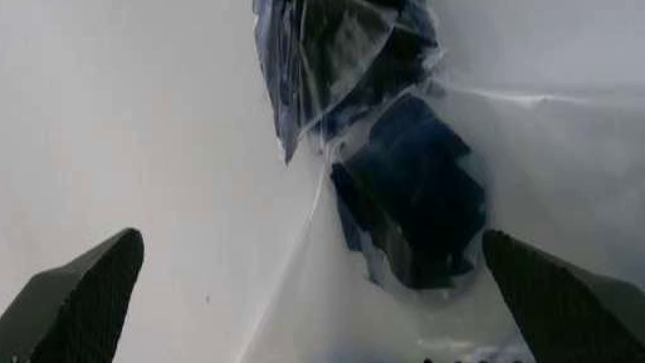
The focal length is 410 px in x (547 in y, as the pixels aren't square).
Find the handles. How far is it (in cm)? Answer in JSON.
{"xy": [355, 18], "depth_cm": 11.4}
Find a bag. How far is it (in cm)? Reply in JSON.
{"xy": [424, 357], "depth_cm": 14.6}
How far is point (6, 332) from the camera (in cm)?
7.8
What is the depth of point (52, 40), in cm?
23.5
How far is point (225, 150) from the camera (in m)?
0.19
